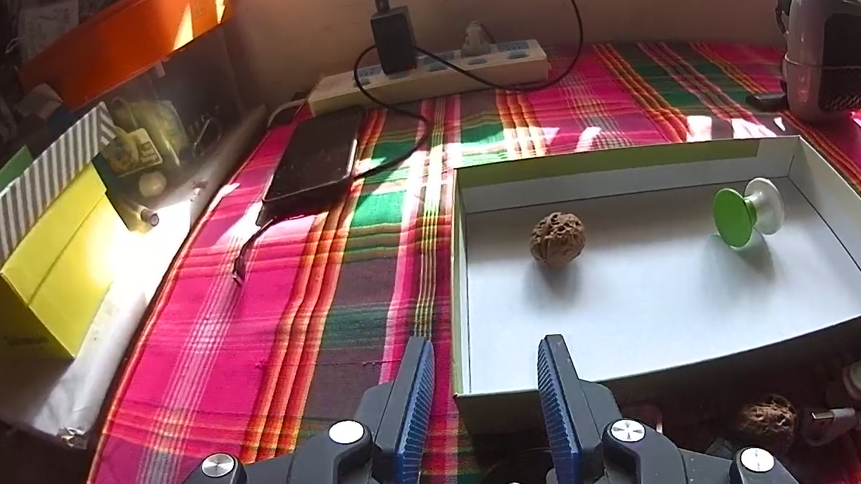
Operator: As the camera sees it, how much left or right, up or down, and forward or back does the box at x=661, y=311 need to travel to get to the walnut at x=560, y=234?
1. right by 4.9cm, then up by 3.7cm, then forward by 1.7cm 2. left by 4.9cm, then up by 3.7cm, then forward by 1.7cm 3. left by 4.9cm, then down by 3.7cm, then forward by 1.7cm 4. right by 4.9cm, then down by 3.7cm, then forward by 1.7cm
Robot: 2
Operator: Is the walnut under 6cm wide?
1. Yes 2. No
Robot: 1
